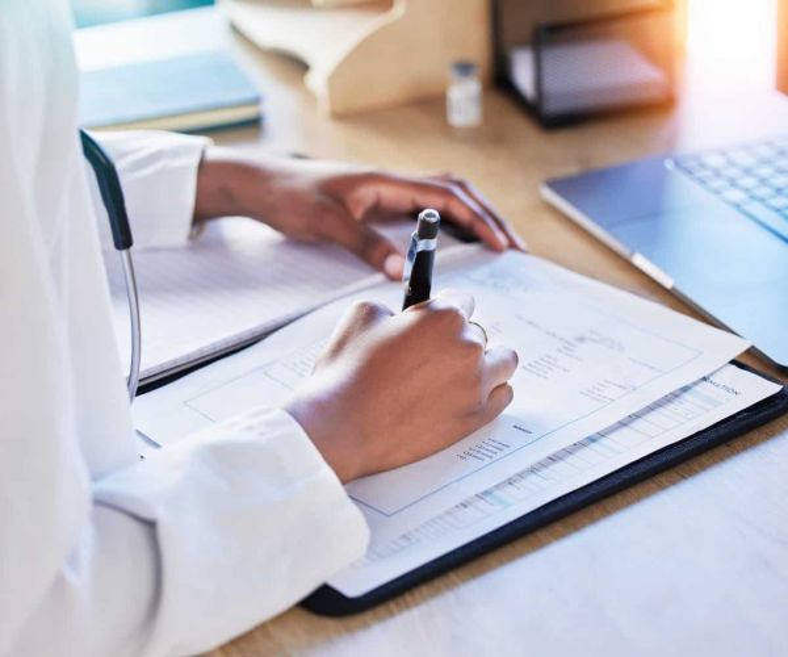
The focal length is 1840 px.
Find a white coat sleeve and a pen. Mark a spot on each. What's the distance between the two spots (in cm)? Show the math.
White coat sleeve: at (153, 184), depth ≈ 111.4 cm
Pen: at (420, 259), depth ≈ 91.9 cm
Difference across the image ≈ 16.8 cm
Depth difference = 111.4 - 91.9 = 19.5 cm
Distance = √(difference across the image² + depth difference²) = √(16.8² + 19.5²) = 25.7 cm
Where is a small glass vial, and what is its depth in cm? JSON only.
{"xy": [464, 96], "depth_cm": 126.6}
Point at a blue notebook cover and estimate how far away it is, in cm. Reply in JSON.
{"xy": [170, 95], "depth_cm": 130.3}
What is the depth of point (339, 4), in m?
1.40
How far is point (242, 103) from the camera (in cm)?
129.6
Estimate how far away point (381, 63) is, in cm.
131.4
